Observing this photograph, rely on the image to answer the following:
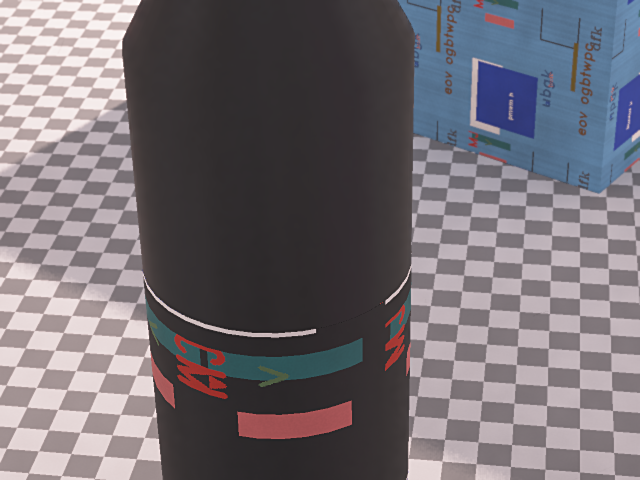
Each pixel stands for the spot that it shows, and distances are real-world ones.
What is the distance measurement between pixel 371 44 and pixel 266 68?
33mm

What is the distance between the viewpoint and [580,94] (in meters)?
0.81

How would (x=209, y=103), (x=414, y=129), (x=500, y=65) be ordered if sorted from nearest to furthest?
1. (x=209, y=103)
2. (x=500, y=65)
3. (x=414, y=129)

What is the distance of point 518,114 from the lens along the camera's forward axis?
0.84m

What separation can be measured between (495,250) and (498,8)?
0.13m

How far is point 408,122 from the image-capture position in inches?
17.92

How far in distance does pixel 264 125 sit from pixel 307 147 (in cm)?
1.4

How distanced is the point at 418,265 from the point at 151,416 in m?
0.17

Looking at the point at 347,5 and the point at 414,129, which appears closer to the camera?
the point at 347,5

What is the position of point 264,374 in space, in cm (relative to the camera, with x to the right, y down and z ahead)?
(-1.7, 4.1, 46.9)

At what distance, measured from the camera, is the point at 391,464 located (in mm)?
514

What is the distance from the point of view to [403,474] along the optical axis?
20.78 inches

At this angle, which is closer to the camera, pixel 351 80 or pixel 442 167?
pixel 351 80

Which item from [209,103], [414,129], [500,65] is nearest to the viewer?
[209,103]

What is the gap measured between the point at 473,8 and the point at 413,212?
0.12 metres

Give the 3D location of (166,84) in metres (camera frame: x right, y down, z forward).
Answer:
(-0.043, -0.044, 0.428)

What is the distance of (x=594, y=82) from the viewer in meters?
0.80

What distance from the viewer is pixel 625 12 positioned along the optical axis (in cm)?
78.3

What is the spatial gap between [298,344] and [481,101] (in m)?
0.42

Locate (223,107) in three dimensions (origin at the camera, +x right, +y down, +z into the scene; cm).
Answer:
(-2.7, -3.7, 42.1)

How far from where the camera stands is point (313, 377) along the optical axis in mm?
471

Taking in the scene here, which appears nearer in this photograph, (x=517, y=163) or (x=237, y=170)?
(x=237, y=170)

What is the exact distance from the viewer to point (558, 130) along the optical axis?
82.8cm
